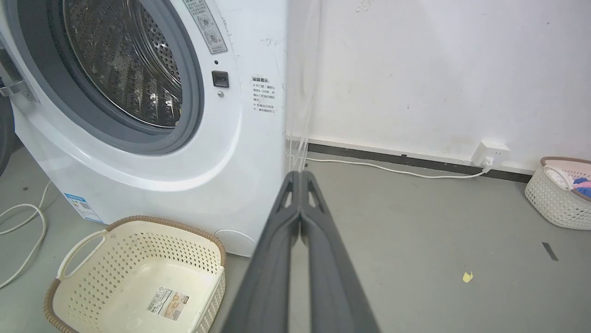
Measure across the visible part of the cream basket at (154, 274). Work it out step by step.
Actual size ≈ 32.7 cm
Endpoints: (57, 274), (225, 274)
Size in the image = 225 − 57 = 168 px
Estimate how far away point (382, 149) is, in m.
0.91
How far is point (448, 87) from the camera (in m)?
0.74
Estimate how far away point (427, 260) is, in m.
0.63
